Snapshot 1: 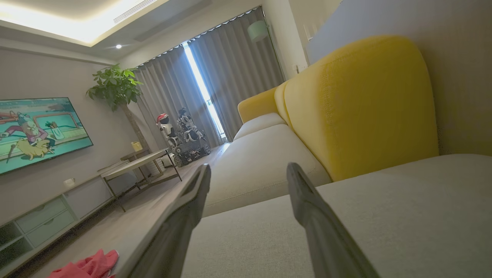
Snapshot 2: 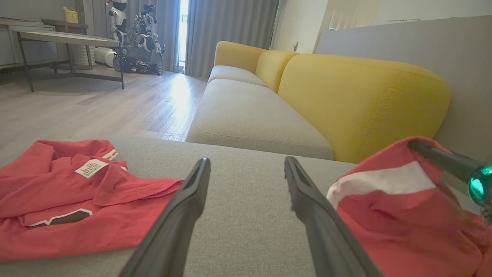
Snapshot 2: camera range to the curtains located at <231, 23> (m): 3.2
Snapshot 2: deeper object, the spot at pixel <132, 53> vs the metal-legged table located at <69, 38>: spot at pixel <132, 53>
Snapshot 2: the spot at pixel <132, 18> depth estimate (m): 3.0
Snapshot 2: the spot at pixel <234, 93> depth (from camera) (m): 1.1
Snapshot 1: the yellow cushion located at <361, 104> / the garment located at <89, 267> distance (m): 0.8
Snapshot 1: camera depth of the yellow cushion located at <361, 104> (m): 0.5
